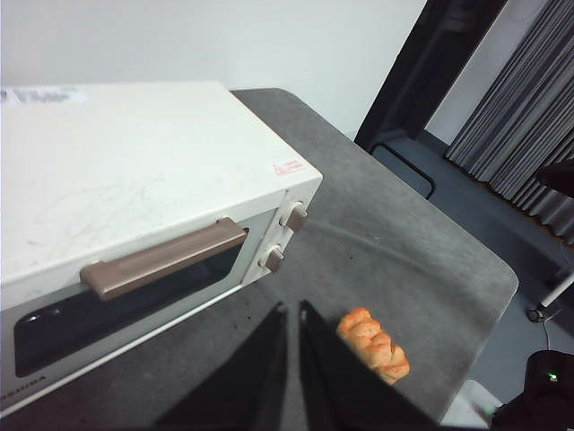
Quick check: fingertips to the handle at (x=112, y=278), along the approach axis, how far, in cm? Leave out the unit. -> 14.3
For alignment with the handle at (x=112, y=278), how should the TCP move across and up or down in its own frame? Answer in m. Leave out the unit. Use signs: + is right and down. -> (-0.125, 0.068)
